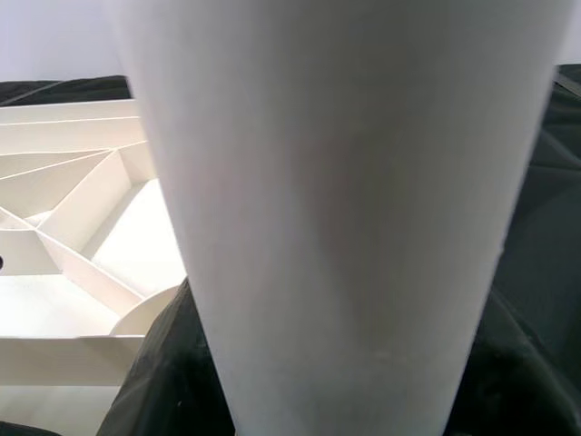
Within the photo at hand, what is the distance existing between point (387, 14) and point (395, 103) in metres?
0.011

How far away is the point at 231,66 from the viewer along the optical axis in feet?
0.157

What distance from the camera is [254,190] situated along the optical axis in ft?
0.181

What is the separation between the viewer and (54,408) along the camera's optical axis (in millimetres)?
191

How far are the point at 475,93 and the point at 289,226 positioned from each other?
0.032m

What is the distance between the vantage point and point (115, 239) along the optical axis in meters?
0.294

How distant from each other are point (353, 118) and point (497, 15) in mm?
21

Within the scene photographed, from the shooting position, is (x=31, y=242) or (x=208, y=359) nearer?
(x=208, y=359)

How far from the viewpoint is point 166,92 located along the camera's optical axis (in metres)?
0.053

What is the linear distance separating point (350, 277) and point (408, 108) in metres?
0.028

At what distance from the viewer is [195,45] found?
1.88 inches

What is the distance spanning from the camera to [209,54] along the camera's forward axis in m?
0.048

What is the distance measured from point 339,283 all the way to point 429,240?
0.016m

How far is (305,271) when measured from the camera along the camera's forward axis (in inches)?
2.38

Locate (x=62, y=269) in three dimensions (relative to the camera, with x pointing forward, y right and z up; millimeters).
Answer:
(269, -167, -42)

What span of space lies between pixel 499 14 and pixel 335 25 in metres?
0.020

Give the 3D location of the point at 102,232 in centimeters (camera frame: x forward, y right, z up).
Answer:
(30.2, -15.5, -1.6)

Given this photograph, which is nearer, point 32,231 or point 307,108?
point 307,108

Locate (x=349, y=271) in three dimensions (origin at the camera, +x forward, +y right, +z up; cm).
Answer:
(6.0, 1.0, -1.0)

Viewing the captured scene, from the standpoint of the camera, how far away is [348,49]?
1.81 inches

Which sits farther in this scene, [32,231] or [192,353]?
[32,231]
